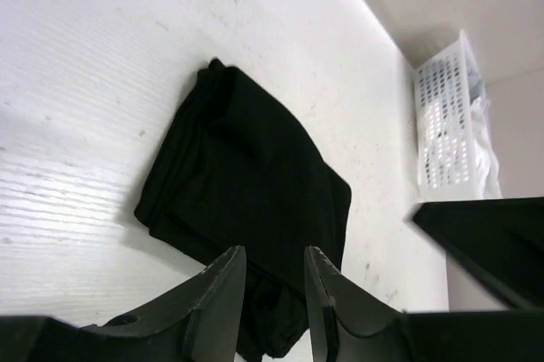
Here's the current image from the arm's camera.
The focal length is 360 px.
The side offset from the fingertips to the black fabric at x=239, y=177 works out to 1.2 inches to the left.
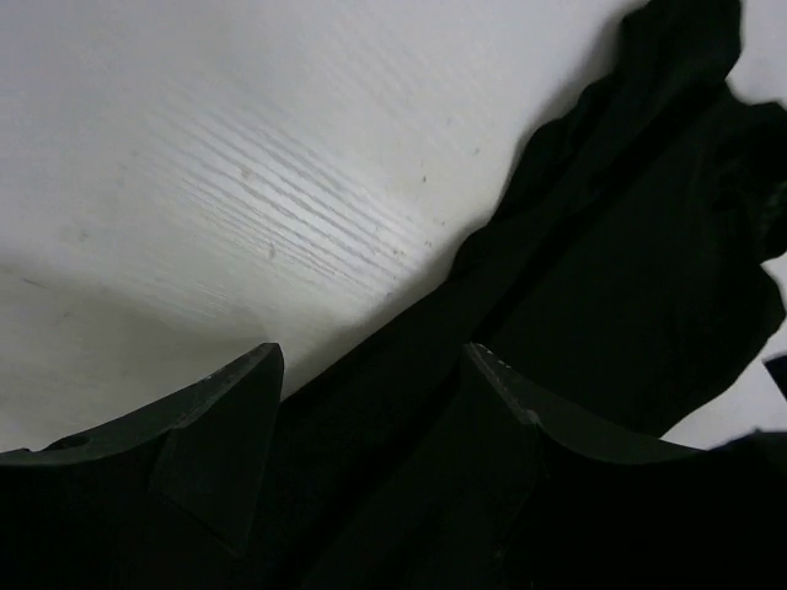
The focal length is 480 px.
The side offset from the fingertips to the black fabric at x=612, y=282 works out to 4.9 inches to the right.
